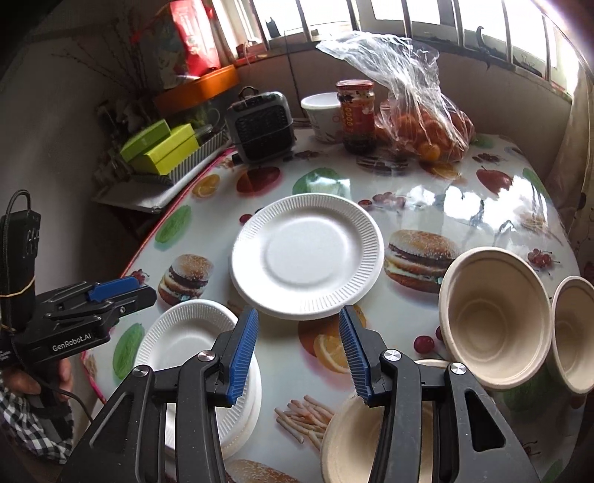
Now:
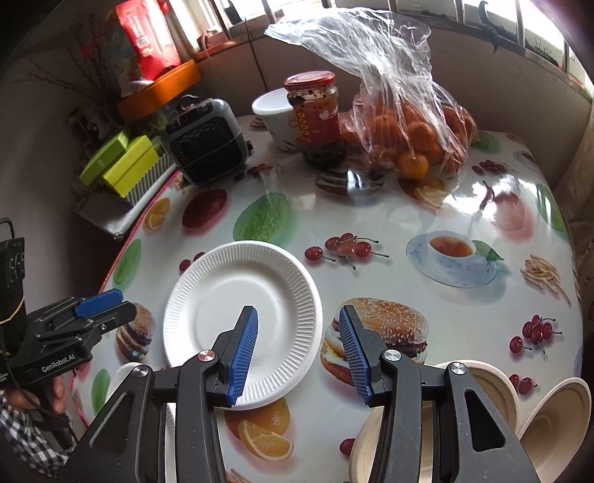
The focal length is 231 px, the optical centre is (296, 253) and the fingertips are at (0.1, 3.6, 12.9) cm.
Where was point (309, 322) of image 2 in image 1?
[374, 248]
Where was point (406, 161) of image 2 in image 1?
[424, 147]
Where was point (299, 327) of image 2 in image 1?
[365, 252]
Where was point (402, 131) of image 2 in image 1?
[421, 125]
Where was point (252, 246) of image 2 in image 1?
[317, 196]
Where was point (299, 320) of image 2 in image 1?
[364, 247]
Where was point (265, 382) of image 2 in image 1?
[334, 295]
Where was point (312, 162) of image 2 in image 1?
[352, 148]
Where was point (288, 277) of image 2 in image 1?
[352, 216]
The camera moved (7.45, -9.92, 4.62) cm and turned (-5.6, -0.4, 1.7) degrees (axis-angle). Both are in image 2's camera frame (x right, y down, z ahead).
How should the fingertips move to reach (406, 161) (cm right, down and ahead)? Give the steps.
Same point in image 1: (424, 147)
Lens distortion: too large to triangulate
Depth by eye ≈ 24.7 cm
Right of the camera ≈ 13.6 cm
Down from the camera ≈ -11.5 cm
From the fingertips = (right, down, depth) − fingertips = (13.6, -11.5, 24.7) − (0.1, 3.6, 12.9) = (13.5, -15.1, 11.8) cm
Between the fingers? no
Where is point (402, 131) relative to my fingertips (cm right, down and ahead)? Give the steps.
Same point in image 1: (421, 125)
Lens distortion: too large to triangulate
Depth by eye ≈ 23.0 cm
Right of the camera ≈ 12.9 cm
Down from the camera ≈ -14.9 cm
From the fingertips = (right, down, depth) − fingertips = (12.9, -14.9, 23.0) − (0.1, 3.6, 12.9) = (12.8, -18.5, 10.1) cm
Between the fingers? no
